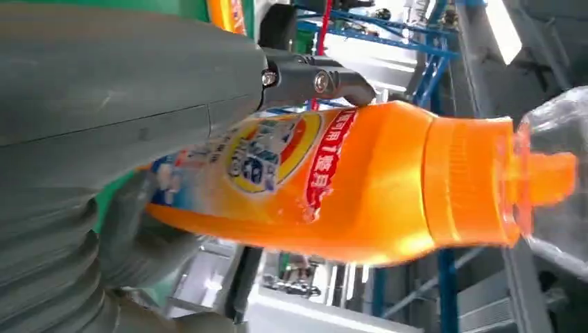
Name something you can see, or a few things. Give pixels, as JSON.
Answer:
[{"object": "bottle", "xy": [361, 188]}]

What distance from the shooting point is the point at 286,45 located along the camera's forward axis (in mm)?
1140
